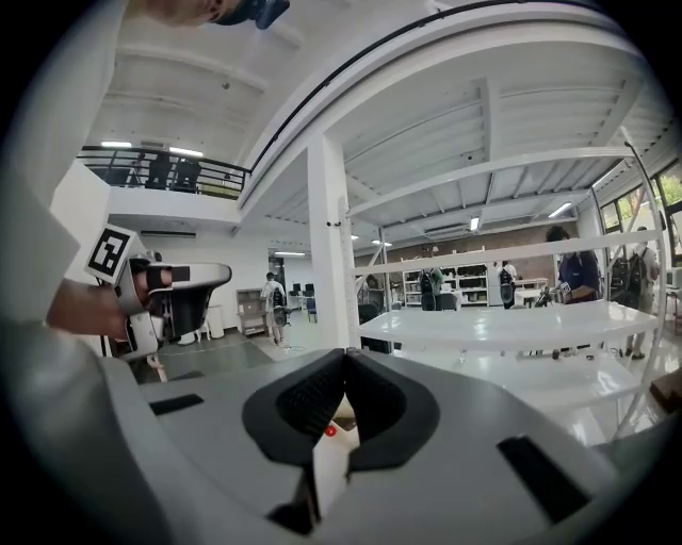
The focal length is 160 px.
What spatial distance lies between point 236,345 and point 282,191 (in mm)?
2986

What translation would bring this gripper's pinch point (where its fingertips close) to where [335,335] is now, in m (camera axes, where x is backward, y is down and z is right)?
(-0.976, 0.406, -0.050)

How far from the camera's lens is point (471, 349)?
621mm

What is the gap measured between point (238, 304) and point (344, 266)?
385.3 centimetres

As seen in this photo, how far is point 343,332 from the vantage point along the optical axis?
1103mm

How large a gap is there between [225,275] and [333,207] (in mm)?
1064

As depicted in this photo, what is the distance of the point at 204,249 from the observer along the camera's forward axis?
315.5 cm

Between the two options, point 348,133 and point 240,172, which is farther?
point 240,172

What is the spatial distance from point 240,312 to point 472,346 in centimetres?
461.1

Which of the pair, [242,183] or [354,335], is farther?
[242,183]

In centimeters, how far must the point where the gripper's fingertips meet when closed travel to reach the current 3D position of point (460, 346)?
87.7

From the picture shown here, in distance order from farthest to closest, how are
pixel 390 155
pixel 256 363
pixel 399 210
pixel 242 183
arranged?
pixel 242 183 > pixel 256 363 > pixel 390 155 > pixel 399 210

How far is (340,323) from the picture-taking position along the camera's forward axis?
109.0cm

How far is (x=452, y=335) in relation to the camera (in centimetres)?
74.1

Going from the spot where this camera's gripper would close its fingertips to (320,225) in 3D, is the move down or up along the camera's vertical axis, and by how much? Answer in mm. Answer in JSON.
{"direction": "up", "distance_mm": 387}

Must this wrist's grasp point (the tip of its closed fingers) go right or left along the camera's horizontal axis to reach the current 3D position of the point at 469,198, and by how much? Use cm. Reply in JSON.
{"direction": "right", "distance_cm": 89.6}

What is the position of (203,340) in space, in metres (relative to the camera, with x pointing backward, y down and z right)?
(-2.751, 1.556, -3.131)

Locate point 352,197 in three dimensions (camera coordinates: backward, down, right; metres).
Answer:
(-2.664, -1.280, 0.155)

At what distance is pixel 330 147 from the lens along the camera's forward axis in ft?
3.913

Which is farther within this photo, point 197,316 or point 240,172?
point 240,172

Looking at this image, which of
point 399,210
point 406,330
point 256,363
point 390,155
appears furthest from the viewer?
point 256,363

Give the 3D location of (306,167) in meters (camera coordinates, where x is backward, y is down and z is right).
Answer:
(-1.624, -1.172, -0.419)

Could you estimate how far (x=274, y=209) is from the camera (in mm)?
2942

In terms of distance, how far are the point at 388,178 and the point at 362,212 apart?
169.9 cm

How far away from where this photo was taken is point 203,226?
303.8 cm

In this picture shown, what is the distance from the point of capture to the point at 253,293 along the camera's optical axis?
4.056m

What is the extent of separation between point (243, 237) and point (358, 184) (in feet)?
11.027
